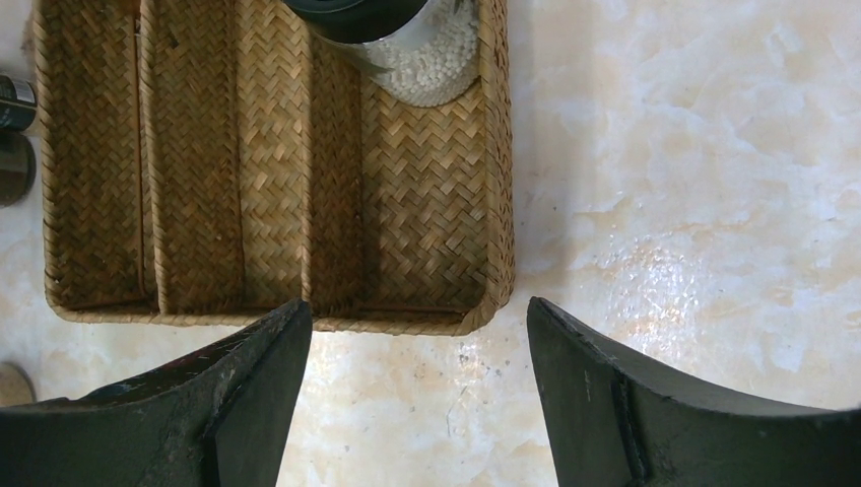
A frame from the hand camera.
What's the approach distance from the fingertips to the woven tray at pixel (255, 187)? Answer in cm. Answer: 12.3 centimeters.
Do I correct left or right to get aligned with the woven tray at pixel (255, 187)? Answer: Left.
